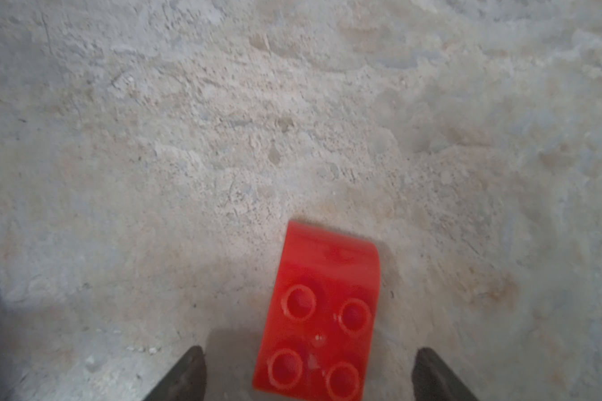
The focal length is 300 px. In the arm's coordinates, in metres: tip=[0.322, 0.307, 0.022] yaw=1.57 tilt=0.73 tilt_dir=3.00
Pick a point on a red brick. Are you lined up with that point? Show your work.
Red brick: at (321, 314)
Spot straight below the gripper: (311, 361)
Error right in the image ≈ 0.002 m
Error up in the image ≈ 0.013 m
Image right, in the arm's axes = (cos(yaw), sin(yaw)) = (cos(1.57), sin(1.57)) = (0.001, 1.000)
Image up, in the arm's axes = (-sin(yaw), cos(yaw)) = (-1.000, 0.001)
Move = error right × image right + error up × image up = 0.002 × (0.001, 1.000) + 0.013 × (-1.000, 0.001) = (-0.013, 0.002) m
Target = tip + move = (0.322, 0.307) + (-0.013, 0.002) = (0.309, 0.309) m
Length of the move = √((-0.013)² + 0.002²) = 0.013 m
Lined up (within 0.02 m)? 0.013 < 0.02, so yes
